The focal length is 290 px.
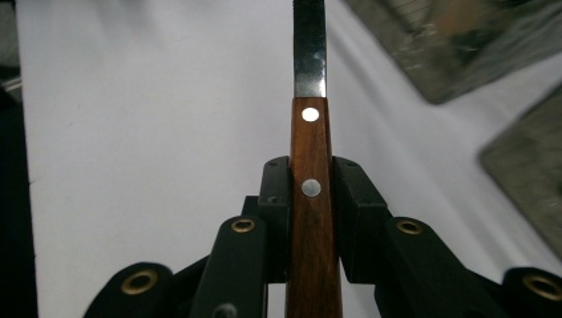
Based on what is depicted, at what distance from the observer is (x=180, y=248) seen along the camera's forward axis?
16.6cm

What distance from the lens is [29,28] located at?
10.16 inches

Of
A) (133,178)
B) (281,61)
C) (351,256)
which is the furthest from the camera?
(281,61)

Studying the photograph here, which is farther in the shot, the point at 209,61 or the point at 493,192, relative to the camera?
the point at 209,61

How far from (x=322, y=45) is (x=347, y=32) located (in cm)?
15.1

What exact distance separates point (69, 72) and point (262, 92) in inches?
6.36

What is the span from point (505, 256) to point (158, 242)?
0.626ft

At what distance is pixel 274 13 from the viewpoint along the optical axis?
242mm

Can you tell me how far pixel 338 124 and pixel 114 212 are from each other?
15.3cm

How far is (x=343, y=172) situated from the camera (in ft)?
0.27

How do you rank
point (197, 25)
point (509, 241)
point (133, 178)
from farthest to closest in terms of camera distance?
point (197, 25), point (133, 178), point (509, 241)

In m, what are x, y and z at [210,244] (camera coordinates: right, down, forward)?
(-0.040, 0.049, 0.166)

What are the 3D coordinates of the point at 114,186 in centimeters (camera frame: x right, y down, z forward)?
(-10.7, 1.8, 18.6)

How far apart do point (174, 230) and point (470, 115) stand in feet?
0.66

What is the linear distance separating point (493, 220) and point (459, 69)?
87 mm

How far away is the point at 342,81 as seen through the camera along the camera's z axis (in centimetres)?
20.6

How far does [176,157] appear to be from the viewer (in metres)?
0.19

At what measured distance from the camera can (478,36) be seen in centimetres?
14.2

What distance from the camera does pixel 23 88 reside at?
22.8cm

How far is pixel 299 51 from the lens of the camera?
0.315 feet

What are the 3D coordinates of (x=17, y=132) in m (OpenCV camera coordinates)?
(-0.251, -0.025, 0.273)

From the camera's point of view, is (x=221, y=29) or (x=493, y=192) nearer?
(x=493, y=192)

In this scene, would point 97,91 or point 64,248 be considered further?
point 97,91
